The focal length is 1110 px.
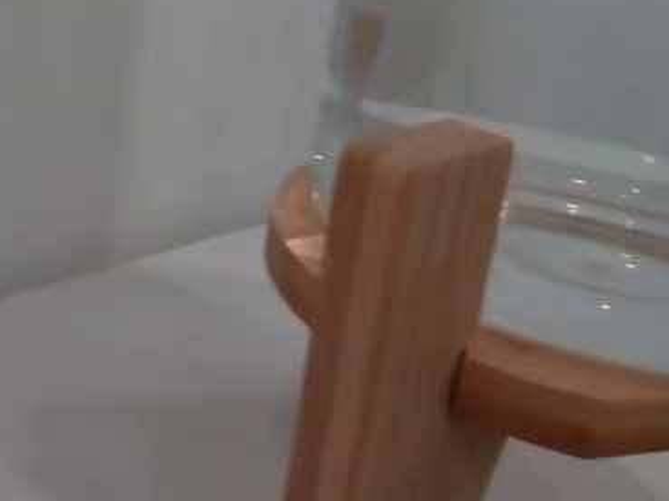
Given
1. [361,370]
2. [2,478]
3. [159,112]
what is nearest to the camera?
[361,370]

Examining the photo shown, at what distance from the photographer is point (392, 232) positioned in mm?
174

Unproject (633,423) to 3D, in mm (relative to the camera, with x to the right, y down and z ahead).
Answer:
(52, 30, 194)

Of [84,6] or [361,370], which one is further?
[84,6]

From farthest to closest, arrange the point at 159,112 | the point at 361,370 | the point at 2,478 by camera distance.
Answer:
the point at 159,112, the point at 2,478, the point at 361,370

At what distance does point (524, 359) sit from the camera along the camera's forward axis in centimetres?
20.0

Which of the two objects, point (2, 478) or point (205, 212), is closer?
point (2, 478)

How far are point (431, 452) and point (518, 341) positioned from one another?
2.6cm

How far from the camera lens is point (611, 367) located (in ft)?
0.660

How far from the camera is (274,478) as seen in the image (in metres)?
0.334

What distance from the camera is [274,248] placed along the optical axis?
24.2 cm

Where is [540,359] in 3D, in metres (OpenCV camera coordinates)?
(0.037, 0.020, 0.200)

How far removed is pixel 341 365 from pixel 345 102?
75 mm

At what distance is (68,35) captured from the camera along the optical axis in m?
0.401

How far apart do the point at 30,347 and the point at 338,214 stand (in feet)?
0.767

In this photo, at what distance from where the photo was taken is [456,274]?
0.189 metres

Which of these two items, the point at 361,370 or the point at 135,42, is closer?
the point at 361,370

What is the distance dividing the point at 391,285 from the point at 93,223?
287 millimetres

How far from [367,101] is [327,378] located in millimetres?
72

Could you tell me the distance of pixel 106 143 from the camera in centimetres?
43.3

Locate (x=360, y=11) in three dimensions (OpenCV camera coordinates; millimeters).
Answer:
(5, -51, 233)

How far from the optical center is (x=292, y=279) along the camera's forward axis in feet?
0.753

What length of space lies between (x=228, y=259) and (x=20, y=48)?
0.433 ft
